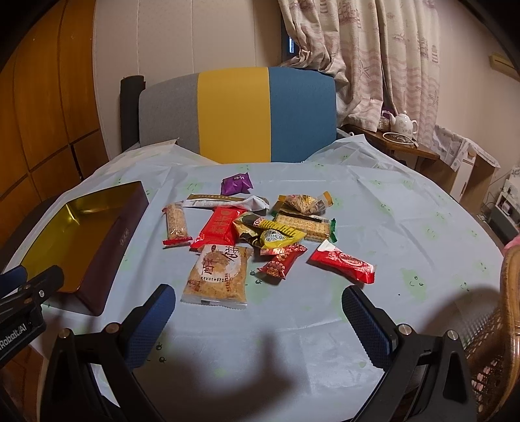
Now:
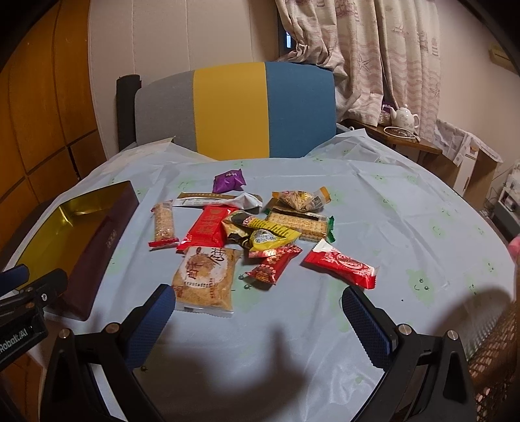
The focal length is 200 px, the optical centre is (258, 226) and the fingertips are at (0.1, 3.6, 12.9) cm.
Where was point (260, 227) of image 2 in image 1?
[270, 227]
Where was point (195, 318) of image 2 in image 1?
[211, 310]
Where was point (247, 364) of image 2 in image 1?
[259, 352]
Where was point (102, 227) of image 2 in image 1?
[113, 225]
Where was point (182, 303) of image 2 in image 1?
[199, 297]
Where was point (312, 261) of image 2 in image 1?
[317, 259]
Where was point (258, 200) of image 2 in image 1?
[265, 203]
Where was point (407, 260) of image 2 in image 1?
[402, 260]
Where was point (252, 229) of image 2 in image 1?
[262, 229]
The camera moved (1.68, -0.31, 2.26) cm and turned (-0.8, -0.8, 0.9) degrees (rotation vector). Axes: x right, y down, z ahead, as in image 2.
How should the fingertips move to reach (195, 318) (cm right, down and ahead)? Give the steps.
In image 1: (211, 310)
Lens distortion: too large to triangulate
Depth ≈ 18.6 cm
Right of the camera ≈ -6.6 cm
Down from the camera ≈ 9.6 cm
From the fingertips = (right, down, depth) - fingertips = (-6.6, 9.6, 18.6) - (0.1, 3.6, 12.9) = (-6.7, 6.0, 5.7) cm
Is that point where the fingertips would close? no
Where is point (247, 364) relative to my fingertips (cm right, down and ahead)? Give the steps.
In image 1: (259, 352)
Lens distortion: too large to triangulate
Depth ≈ 14.9 cm
Right of the camera ≈ -0.9 cm
Down from the camera ≈ 12.5 cm
From the fingertips = (right, down, depth) - fingertips = (-0.9, 12.5, 14.9) - (0.1, 3.6, 12.9) = (-1.0, 8.9, 2.0) cm
Is that point where the fingertips would close? no
